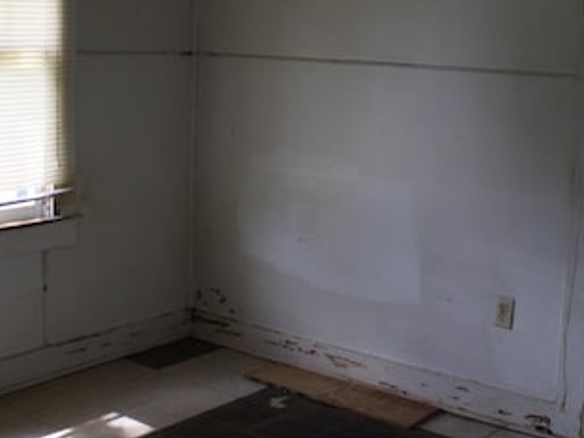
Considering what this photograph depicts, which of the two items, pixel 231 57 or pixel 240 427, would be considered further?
pixel 231 57

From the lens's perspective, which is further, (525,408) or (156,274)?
(156,274)

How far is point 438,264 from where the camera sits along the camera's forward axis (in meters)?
4.14

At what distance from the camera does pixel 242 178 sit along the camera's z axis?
15.5 ft

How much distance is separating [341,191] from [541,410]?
4.07 ft

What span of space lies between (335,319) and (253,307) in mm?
475

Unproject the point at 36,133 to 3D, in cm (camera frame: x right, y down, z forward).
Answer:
(-106, -35, 411)

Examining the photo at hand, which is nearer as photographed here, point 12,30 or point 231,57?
point 12,30

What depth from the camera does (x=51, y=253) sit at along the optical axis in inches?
168

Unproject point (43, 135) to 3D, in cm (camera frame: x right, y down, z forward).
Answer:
(-104, -35, 414)

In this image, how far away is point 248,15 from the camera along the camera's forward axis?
4.57 m

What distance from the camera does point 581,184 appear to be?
3.72 meters

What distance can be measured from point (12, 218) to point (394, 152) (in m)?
1.61

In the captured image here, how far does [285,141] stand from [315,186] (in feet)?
0.85

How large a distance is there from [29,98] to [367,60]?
1.42 metres

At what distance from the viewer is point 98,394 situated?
13.8ft

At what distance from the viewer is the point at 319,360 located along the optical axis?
4559mm

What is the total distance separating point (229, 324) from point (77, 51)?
1.51 metres

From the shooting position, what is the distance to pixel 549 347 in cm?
388

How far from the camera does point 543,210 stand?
384cm

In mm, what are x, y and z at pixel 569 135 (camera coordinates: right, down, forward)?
(1042, -313, 3731)
